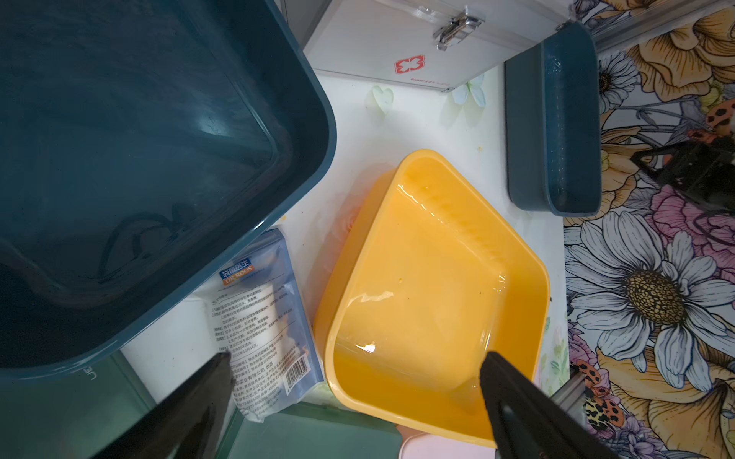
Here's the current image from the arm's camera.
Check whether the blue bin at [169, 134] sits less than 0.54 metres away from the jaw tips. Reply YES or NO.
YES

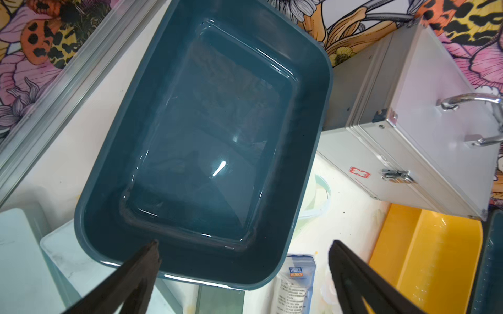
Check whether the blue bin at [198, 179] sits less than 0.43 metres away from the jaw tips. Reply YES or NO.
YES

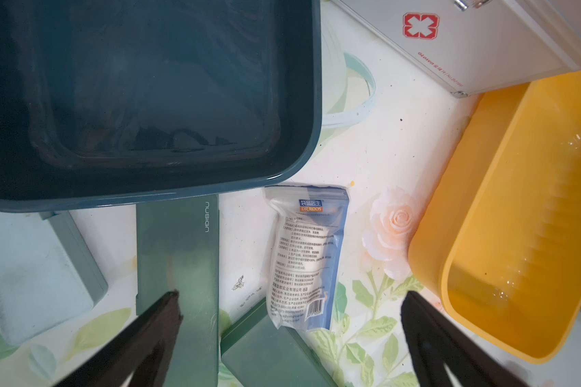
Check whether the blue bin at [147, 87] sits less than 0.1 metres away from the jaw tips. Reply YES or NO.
NO

